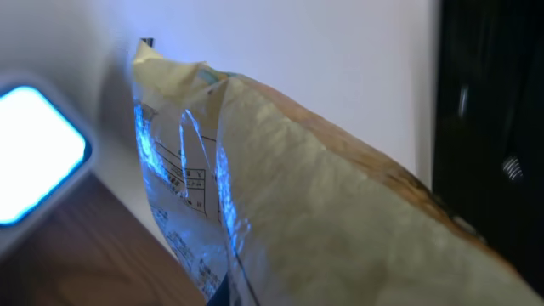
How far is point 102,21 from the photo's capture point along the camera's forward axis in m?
0.211

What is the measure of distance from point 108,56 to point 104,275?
24.6 cm

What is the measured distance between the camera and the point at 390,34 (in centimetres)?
21.1

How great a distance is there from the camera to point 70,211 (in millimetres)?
295

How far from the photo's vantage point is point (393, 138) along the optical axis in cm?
27.2

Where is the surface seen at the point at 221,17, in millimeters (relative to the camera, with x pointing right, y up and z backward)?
(-36, 100, -205)

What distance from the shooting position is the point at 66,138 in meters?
0.219

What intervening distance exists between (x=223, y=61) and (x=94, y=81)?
0.121 m

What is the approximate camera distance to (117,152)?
29.9cm

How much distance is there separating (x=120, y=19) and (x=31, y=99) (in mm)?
88

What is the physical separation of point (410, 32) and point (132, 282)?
40.9 cm

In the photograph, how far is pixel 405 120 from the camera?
0.260 m

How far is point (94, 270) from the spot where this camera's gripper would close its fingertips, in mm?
305

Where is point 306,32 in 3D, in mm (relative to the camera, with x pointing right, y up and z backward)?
(28, 91, -209)

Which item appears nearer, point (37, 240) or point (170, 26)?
point (170, 26)

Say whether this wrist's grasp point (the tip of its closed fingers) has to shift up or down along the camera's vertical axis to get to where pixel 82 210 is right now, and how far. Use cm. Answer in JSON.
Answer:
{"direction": "down", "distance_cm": 3.1}

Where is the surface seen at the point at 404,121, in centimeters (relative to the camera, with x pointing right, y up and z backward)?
(12.8, 2.8, -26.1)

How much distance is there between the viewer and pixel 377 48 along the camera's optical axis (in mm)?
217

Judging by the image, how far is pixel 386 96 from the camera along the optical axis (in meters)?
0.243

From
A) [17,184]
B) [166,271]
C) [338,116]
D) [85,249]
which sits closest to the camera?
[17,184]

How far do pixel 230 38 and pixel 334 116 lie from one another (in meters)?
0.114

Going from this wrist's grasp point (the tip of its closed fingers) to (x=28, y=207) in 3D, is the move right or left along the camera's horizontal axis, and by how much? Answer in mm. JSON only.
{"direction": "left", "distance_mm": 174}

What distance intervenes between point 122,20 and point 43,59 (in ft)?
0.290

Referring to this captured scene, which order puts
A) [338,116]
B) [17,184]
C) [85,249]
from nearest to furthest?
[17,184]
[338,116]
[85,249]

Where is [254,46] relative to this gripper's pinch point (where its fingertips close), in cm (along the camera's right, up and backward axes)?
(-1.2, 11.8, -12.2)

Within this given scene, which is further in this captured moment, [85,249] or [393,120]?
[85,249]

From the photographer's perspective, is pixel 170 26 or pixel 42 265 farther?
pixel 42 265
